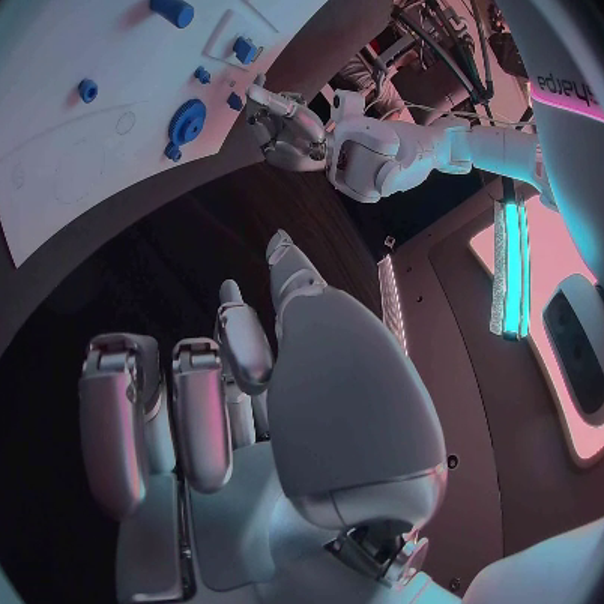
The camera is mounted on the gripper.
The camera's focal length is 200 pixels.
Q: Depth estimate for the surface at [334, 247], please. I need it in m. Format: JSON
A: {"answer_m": 1.90}
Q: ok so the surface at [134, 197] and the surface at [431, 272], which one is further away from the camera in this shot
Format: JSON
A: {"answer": "surface at [431, 272]"}
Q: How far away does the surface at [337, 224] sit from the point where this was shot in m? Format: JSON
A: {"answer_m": 2.20}
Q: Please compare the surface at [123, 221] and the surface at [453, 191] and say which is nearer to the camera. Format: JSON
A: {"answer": "surface at [123, 221]"}
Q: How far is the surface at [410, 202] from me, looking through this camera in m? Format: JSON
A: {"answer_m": 2.48}
